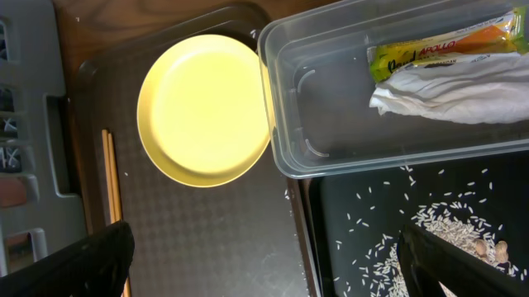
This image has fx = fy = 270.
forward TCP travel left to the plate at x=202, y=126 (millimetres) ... 253
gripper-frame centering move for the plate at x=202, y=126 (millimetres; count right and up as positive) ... -78, -48
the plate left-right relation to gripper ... left
